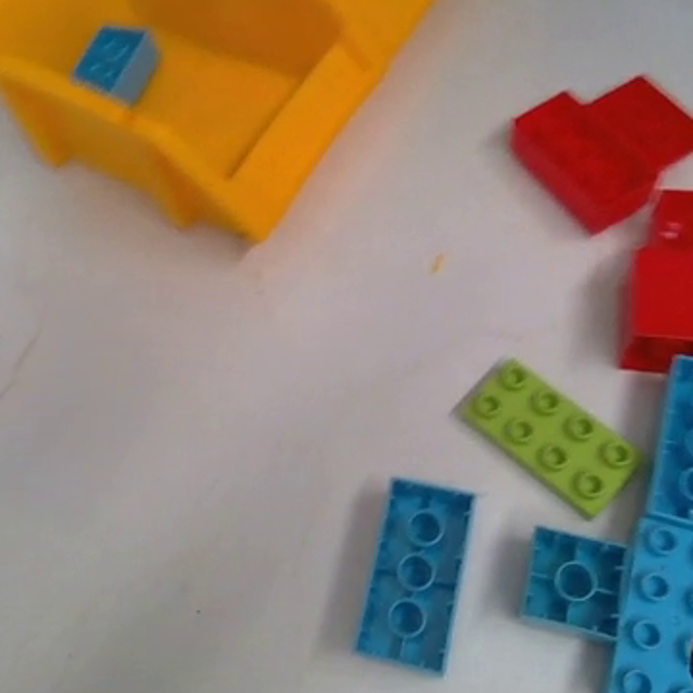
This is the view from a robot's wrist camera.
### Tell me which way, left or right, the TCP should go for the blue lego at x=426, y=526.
right

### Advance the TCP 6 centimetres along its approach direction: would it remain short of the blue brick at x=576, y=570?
yes

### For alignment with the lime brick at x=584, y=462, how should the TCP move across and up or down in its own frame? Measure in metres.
right by 0.104 metres, then down by 0.091 metres

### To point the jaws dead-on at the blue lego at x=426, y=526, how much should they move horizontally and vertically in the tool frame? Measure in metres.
right by 0.043 metres, then down by 0.107 metres

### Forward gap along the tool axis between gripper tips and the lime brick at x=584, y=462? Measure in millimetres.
about 170 millimetres

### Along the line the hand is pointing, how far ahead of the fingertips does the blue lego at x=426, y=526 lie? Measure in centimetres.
about 15.3 centimetres

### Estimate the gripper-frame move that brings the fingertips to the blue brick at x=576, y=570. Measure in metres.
right by 0.093 metres, then down by 0.111 metres, then forward by 0.134 metres

